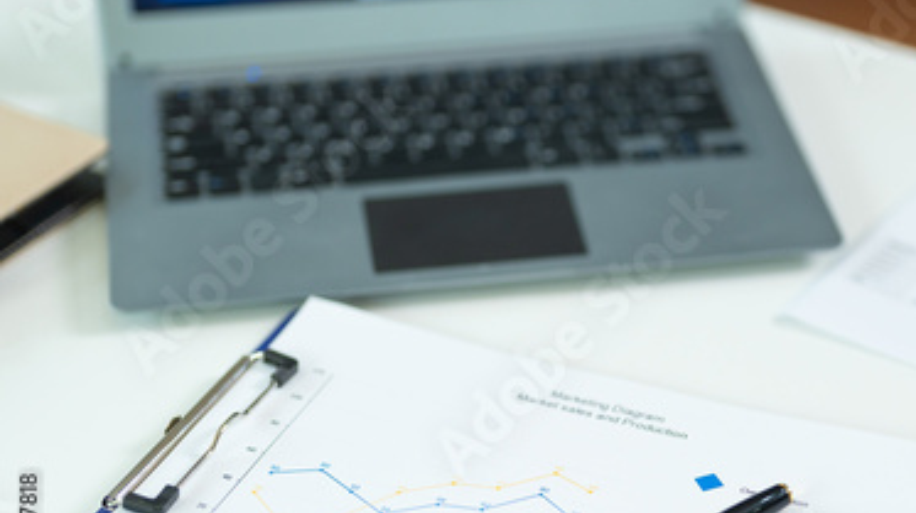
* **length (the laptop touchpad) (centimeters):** 9.7
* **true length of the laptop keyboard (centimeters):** 27.7
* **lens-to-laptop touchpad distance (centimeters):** 107.6
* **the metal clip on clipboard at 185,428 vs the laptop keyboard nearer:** metal clip on clipboard
